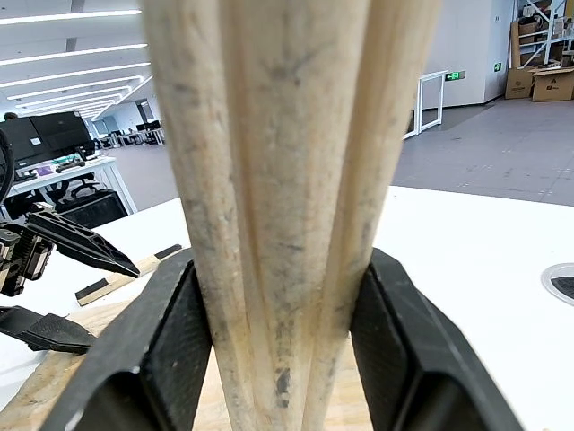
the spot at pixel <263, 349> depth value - 8.0 centimetres
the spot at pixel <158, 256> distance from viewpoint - 34.6 centimetres
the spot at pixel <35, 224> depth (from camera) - 19.5 centimetres
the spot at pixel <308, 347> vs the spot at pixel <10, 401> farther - the spot at pixel <10, 401>
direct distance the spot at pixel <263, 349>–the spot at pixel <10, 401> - 23.8 centimetres
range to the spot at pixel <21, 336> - 20.1 centimetres
